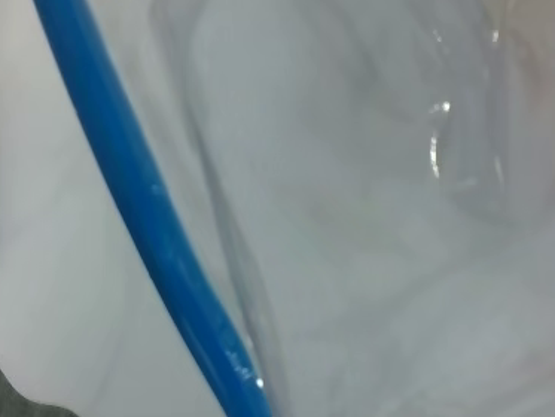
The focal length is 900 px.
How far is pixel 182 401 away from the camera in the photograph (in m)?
0.341

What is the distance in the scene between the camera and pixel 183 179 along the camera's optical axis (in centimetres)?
34.6

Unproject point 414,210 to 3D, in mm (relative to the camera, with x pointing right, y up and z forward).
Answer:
(41, -1, 274)

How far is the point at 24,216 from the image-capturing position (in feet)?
1.398

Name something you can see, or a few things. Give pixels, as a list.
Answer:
- strip [125,183]

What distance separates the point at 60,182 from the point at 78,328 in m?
0.067

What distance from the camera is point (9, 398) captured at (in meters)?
1.682

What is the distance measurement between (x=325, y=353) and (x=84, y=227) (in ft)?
0.482

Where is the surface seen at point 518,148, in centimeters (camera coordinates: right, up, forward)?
(6.6, 1.6, 25.2)

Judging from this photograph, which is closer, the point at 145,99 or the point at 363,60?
the point at 363,60

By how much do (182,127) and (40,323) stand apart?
127mm

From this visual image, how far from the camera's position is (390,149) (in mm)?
283

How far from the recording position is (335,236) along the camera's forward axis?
29.3cm

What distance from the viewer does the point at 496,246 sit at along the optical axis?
9.98 inches

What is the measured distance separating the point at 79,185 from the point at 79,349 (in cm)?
7.1

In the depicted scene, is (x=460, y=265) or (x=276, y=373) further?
(x=276, y=373)

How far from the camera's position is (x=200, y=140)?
0.340m

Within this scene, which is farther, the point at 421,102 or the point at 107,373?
the point at 107,373
